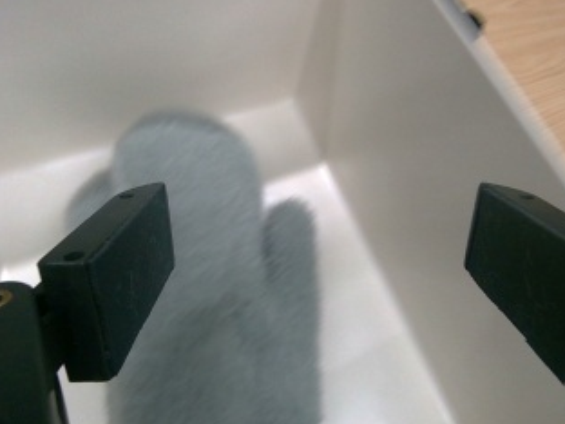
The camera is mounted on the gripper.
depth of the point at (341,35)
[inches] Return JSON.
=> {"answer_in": 8.6}
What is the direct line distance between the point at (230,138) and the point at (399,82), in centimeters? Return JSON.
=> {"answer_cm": 11.8}
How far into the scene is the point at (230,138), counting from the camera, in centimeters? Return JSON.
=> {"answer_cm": 26.4}
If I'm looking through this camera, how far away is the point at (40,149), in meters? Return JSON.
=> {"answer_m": 0.240}
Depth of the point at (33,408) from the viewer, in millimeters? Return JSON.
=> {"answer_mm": 49}
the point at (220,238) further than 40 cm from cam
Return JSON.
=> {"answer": false}
